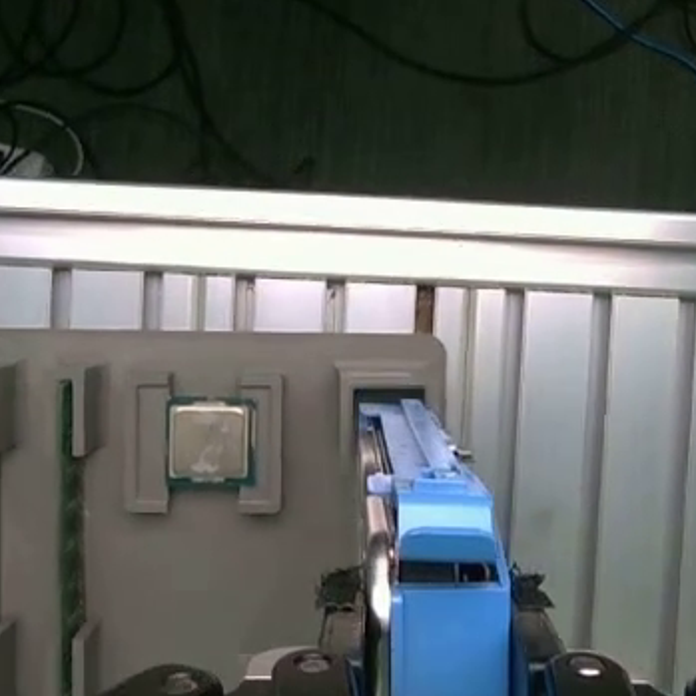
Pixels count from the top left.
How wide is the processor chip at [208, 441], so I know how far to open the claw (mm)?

I'd estimate 37 mm.

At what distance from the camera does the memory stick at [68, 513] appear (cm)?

32.2 cm from the camera.

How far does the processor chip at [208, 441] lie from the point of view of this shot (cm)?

32.9 cm.

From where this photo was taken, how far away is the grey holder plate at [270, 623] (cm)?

34.4 cm from the camera.

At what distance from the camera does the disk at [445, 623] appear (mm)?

That's 131 mm.

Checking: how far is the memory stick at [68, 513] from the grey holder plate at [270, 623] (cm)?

I'd say 9.9 cm.

